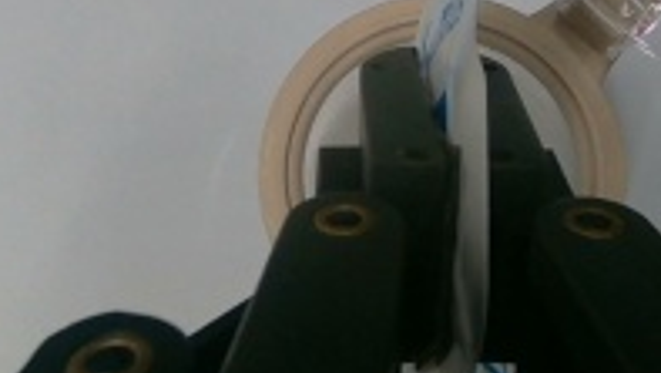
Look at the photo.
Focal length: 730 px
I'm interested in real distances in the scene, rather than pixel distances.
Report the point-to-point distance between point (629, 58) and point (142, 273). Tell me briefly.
The straight-line distance between point (629, 58) and point (142, 273) is 0.185 m.
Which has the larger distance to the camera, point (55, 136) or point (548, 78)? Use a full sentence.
Of point (55, 136) and point (548, 78), the one sitting further away is point (55, 136).
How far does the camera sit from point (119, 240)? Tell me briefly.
The camera sees point (119, 240) at a depth of 0.263 m.
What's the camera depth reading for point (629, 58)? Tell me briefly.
Point (629, 58) sits 0.244 m from the camera.
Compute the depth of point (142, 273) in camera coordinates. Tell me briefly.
Looking through the camera, point (142, 273) is about 0.262 m away.
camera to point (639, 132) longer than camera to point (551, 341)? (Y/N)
Y
